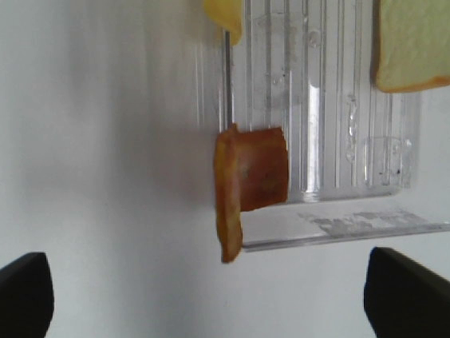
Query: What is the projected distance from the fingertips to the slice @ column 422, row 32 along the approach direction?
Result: Approx. 10.6 cm.
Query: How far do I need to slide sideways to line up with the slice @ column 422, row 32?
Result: My estimate is 10.7 cm right.
